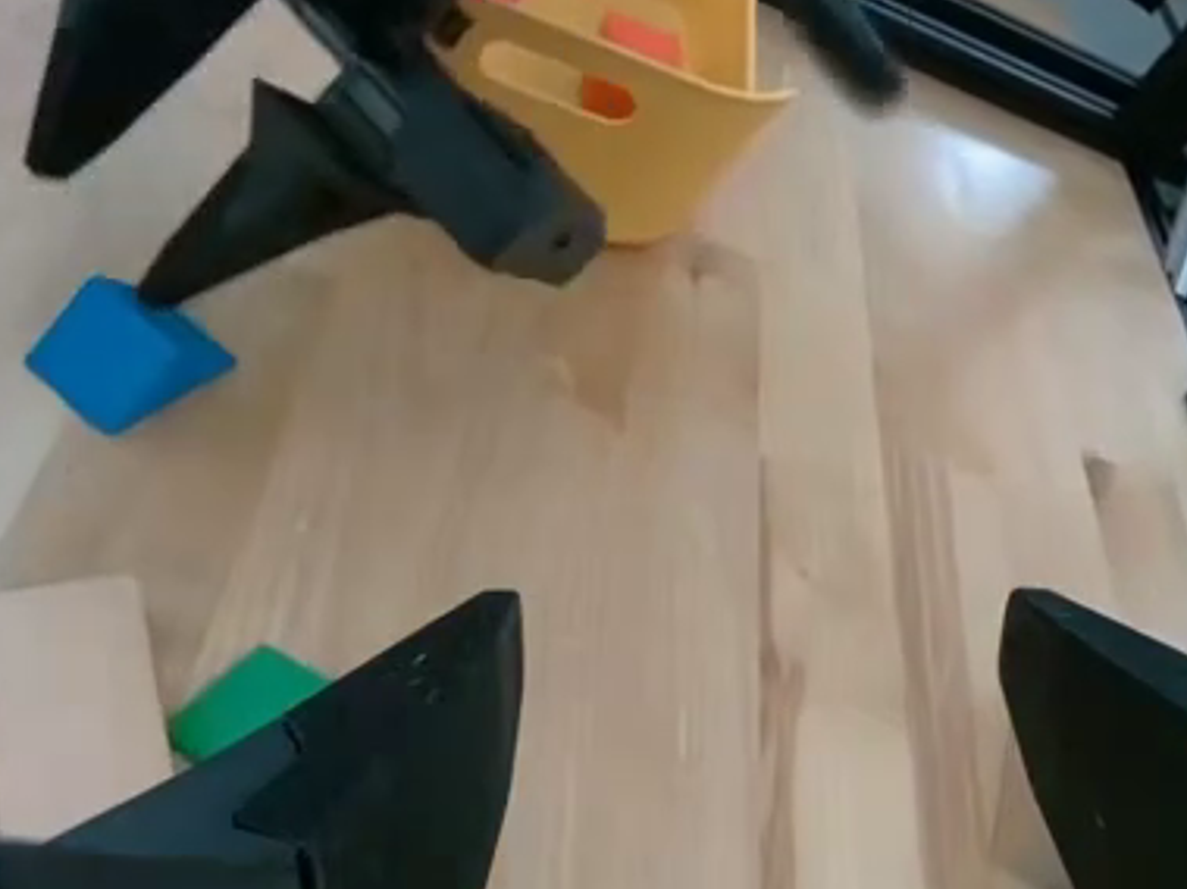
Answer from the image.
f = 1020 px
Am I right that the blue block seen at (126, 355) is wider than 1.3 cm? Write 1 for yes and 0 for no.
1

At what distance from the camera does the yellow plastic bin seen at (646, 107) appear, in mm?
296 mm

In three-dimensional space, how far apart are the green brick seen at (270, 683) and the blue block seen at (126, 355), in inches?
3.4 in

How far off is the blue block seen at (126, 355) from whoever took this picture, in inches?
9.4 in

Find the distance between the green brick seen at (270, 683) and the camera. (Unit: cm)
22.1 cm

